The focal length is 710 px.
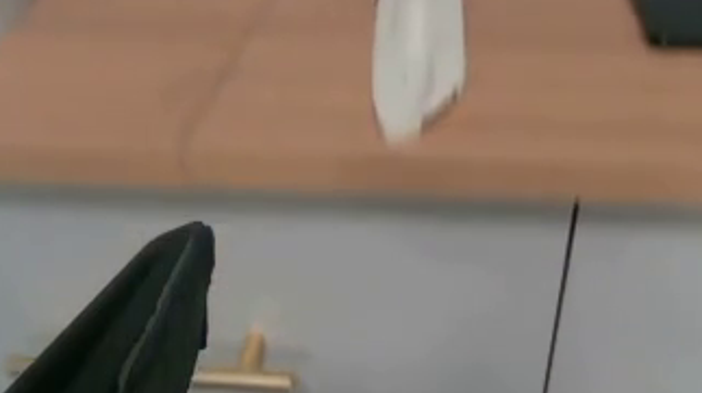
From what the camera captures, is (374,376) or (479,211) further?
(374,376)

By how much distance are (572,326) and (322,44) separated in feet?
0.639

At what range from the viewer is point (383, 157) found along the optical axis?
0.277 m

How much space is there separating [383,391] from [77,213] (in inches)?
8.07

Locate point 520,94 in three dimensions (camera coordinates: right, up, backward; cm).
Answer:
(7.0, 4.2, -29.3)

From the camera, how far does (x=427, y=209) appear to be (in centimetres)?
32.4

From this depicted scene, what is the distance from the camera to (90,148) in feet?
0.989

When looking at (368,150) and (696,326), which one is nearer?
(368,150)

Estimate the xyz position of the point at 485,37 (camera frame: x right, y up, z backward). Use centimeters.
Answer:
(6.1, 7.2, -32.5)

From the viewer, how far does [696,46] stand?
1.020 feet

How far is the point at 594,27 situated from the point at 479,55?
59 millimetres

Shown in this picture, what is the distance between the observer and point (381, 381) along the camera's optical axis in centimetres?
43.0

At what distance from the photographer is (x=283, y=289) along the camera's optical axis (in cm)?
37.7

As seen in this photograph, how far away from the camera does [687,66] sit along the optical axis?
30.1cm

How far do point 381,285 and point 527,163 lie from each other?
0.128m

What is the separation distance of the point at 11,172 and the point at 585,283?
0.872 ft

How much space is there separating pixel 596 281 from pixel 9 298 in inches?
12.27

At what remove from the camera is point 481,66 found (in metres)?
0.308

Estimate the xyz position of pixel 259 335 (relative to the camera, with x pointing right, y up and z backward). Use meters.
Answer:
(-0.051, -0.079, -0.405)

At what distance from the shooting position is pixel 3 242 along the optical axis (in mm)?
370
